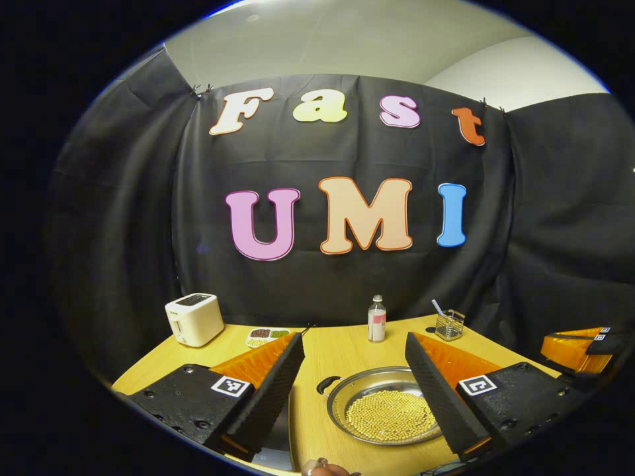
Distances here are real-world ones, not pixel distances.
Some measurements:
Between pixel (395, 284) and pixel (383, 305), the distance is 10.4 cm.
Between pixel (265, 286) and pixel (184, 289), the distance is 40.4 cm.
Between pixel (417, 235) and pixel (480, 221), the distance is 28.5 cm.
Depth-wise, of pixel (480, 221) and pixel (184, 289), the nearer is pixel (480, 221).
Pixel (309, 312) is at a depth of 79.1 cm.
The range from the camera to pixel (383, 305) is 74.8 cm.
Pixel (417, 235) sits 70.7 cm from the camera.
